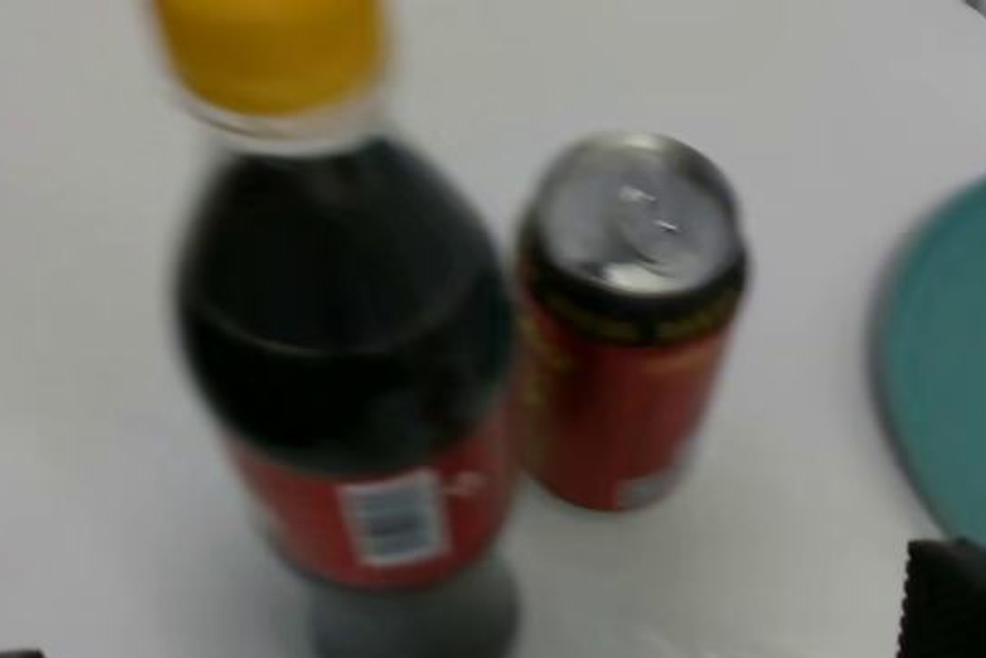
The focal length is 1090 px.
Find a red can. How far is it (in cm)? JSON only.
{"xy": [629, 320], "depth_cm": 24.3}
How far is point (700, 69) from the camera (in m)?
0.418
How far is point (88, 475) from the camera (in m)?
0.312
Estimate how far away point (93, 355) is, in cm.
33.3
